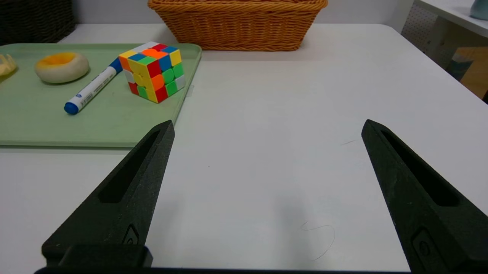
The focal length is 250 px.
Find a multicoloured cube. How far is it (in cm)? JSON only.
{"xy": [151, 64], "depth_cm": 29.2}
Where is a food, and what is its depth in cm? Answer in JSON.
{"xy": [63, 67], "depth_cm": 35.3}
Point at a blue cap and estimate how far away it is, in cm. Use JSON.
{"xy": [71, 109], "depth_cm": 30.1}
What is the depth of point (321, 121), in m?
0.299
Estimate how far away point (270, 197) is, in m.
0.219
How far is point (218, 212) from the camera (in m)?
0.208
